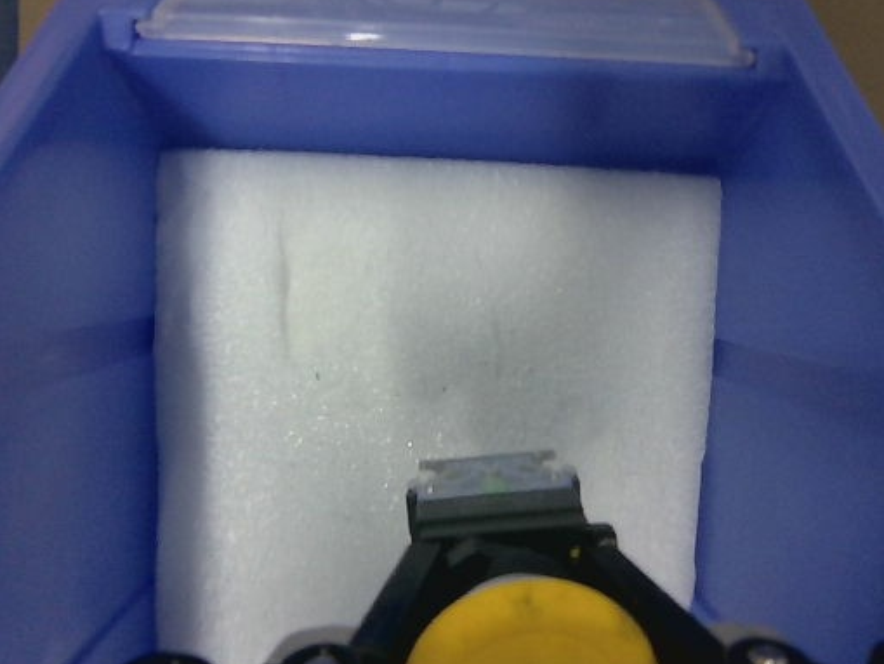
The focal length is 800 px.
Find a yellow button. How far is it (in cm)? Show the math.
Position in the image: (530, 645)
Edge pixels: (415, 645), (650, 645)
Apparent span = 650 - 415 = 235 px
True span ≈ 3.5 cm
Distance = focal length × true span / apparent span = 800 × 3.5 / 235 = 11.9 cm
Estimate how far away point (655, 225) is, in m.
0.262
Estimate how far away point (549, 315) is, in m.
0.261
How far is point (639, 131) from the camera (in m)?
0.243
